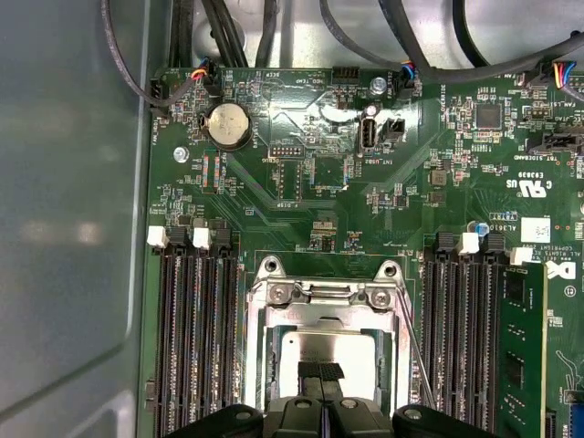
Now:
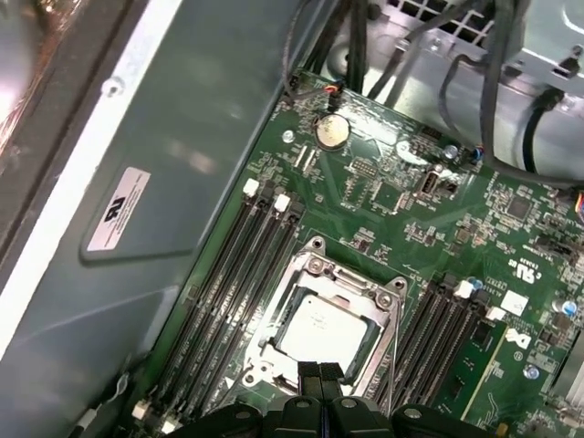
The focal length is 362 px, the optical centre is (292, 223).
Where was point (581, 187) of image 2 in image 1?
[551, 56]
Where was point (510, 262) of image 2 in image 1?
[508, 183]
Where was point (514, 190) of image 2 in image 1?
[473, 97]
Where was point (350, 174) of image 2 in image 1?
[273, 166]
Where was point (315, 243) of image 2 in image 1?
[268, 265]
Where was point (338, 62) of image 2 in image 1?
[206, 44]
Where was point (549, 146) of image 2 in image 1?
[490, 28]
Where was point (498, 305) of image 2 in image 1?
[518, 241]
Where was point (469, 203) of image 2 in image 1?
[428, 136]
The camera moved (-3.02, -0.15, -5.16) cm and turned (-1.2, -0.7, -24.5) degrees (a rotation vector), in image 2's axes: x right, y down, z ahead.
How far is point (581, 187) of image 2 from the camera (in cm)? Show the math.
Same point in image 1: (551, 56)
Lens distortion: small
With the camera's turn undone = (551, 56) rotated by (1.2, 0.7, 24.5) degrees = (608, 171)
Shift in x = 608 - 581 = 27 px
Pixels from centre = 608 - 292 = 316 px
Depth = (focal length · move right - pixels from centre · move ahead) / shift = (362 · (-3.02) - 316 · (-5.16)) / 27 = (-1093.24 - (-1630.56)) / 27 = 537.32 / 27 = 19.9 cm
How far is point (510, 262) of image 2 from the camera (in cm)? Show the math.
Same point in image 1: (508, 183)
Lens distortion: small
With the camera's turn undone = (508, 183) rotated by (1.2, 0.7, 24.5) degrees = (513, 270)
Shift in y = 270 - 262 = 8 px, too small to triangulate
Estimated depth ≈ 21.8 cm
